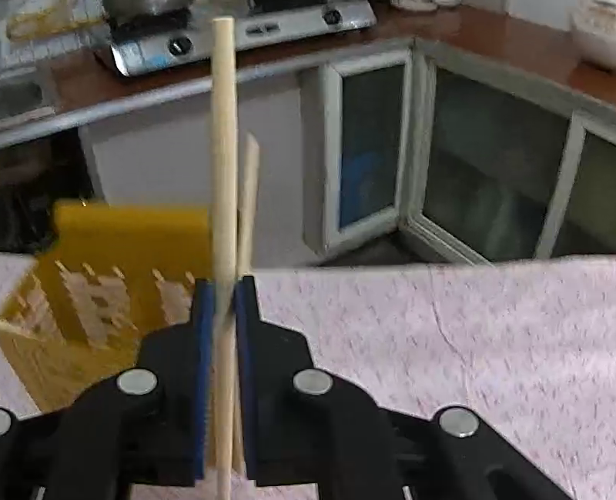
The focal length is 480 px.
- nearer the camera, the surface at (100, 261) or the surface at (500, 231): surface at (100, 261)
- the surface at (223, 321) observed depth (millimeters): 123
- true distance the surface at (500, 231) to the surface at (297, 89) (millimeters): 701
